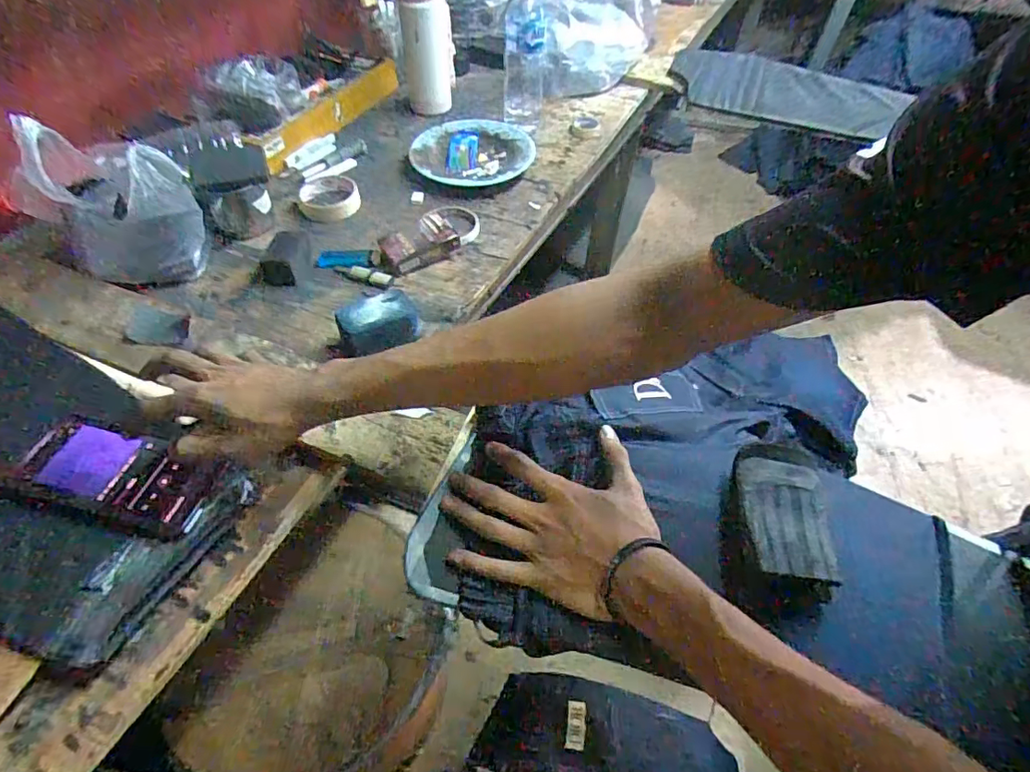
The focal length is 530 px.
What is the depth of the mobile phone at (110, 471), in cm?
45.1
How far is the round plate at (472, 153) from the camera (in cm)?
86.9
